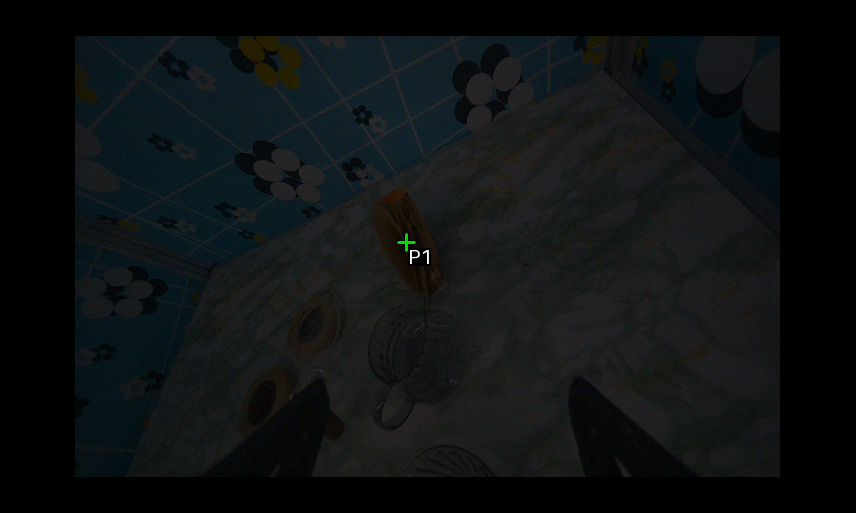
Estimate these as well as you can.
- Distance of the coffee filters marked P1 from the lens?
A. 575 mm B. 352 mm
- B.
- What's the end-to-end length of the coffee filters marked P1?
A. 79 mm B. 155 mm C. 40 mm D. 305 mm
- B.
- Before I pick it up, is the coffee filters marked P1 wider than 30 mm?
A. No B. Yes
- B.
